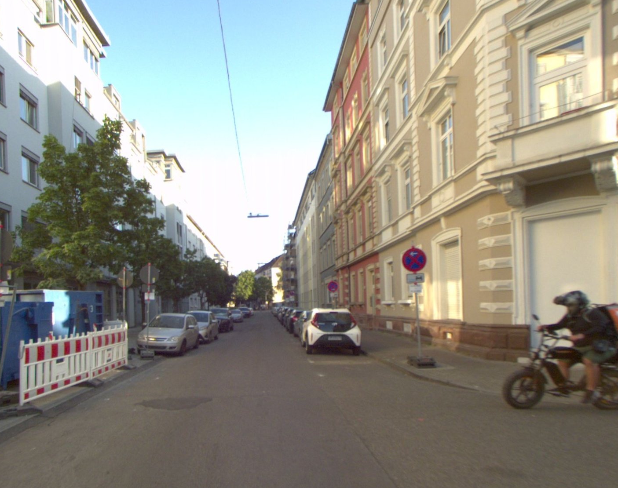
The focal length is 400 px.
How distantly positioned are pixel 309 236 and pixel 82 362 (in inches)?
1808

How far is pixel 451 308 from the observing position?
1336 cm

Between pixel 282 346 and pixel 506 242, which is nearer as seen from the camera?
pixel 506 242

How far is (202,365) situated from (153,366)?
1.49 metres

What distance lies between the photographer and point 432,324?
1399cm

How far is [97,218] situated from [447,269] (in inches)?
467

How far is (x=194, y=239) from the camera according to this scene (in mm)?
60930

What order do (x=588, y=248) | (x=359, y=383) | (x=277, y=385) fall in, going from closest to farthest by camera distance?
(x=277, y=385), (x=359, y=383), (x=588, y=248)

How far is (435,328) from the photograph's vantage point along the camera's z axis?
13681mm

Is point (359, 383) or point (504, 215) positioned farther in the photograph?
point (504, 215)

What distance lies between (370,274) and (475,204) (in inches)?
484

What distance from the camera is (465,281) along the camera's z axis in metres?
12.0

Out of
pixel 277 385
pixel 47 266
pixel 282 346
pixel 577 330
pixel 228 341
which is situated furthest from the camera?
pixel 228 341

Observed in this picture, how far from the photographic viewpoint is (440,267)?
1382cm

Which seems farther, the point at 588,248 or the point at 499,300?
the point at 499,300

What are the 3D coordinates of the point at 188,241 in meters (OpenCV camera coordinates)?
(-17.53, -0.45, 56.63)

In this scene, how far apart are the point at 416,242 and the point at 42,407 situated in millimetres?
13709

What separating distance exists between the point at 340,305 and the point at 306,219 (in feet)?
88.6

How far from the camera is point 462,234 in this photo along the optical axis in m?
12.3

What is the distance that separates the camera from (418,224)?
50.9ft

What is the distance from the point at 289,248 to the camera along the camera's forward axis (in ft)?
258

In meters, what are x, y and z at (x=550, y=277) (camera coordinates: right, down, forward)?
(5.37, 0.85, 10.09)

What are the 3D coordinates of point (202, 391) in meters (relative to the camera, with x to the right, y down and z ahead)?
(-2.16, 2.96, 7.53)
